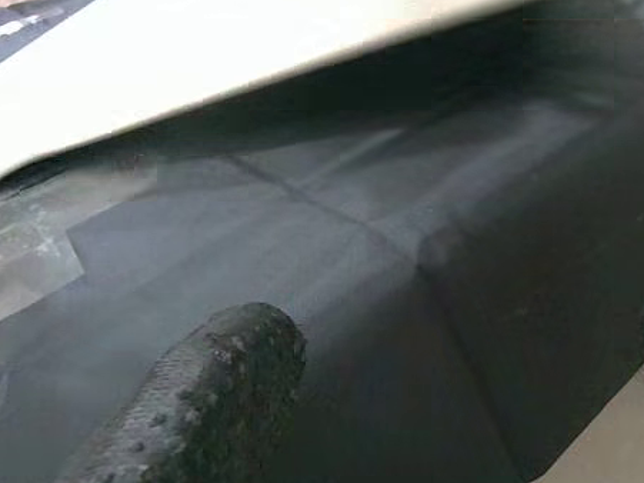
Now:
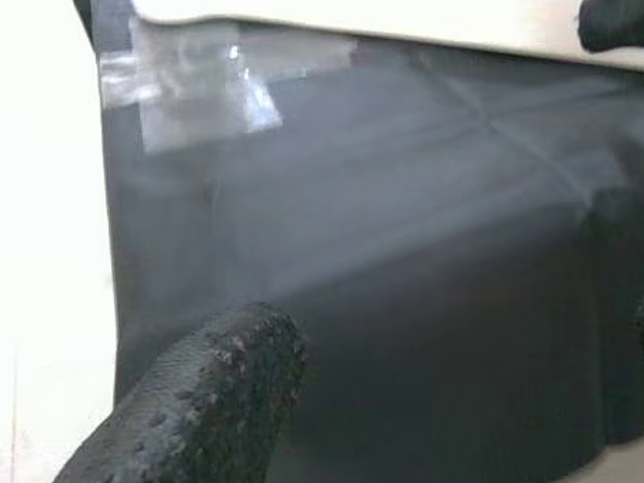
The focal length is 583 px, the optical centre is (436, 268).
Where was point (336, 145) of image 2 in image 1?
[142, 278]
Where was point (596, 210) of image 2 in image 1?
[423, 262]
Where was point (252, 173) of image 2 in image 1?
[48, 342]
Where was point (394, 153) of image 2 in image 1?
[204, 268]
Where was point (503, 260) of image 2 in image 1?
[332, 350]
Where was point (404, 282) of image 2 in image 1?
hidden
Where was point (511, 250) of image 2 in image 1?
[339, 336]
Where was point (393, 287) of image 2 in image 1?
hidden
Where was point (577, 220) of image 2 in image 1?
[405, 278]
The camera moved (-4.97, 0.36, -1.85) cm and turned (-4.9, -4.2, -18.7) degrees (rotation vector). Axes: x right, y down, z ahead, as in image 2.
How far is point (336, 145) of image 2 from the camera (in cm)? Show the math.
Same point in image 1: (142, 278)
Lens distortion: small
Without the rotation = (142, 278) rotated by (4.9, 4.2, 18.7) degrees = (211, 144)
Shift in x = 211 - 336 = -125 px
Pixels from centre = 211 - 436 = -225 px
Depth = (focal length × move right - pixels from centre × move ahead) / shift = (583 × (-4.97) - (-225) × (-1.85)) / (-125) = (-2897.51 - 416.25) / (-125) = -3313.76 / (-125) = 26.5 cm
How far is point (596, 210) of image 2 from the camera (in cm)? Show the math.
Same point in image 1: (423, 262)
Lens distortion: small
Without the rotation = (423, 262) rotated by (4.9, 4.2, 18.7) degrees = (476, 216)
Shift in x = 476 - 596 = -120 px
Pixels from centre = 476 - 436 = 40 px
Depth = (focal length × move right - pixels from centre × move ahead) / shift = (583 × (-4.97) - 40 × (-1.85)) / (-120) = (-2897.51 - (-74)) / (-120) = -2823.51 / (-120) = 23.5 cm
